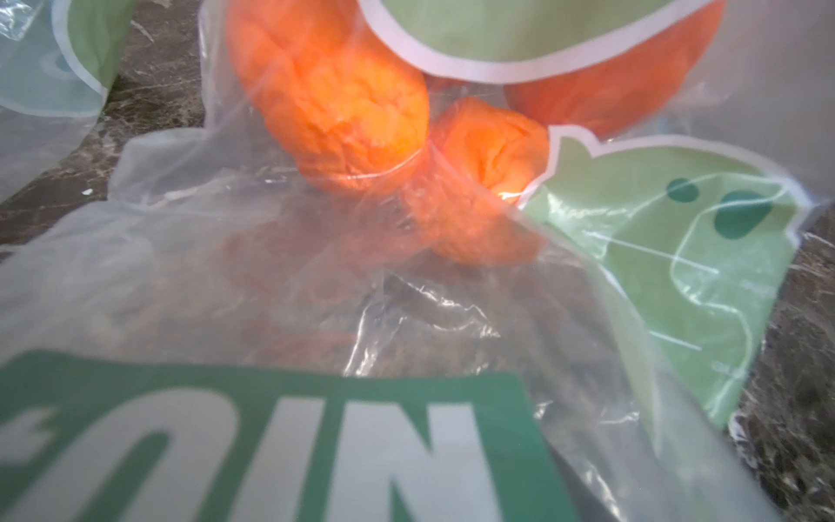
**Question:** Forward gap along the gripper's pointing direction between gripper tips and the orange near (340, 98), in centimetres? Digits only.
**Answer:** 5.0

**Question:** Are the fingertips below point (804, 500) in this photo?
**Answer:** no

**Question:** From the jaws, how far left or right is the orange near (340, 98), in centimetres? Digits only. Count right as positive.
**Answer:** -2.5

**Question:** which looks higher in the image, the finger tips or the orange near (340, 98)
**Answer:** the orange near (340, 98)

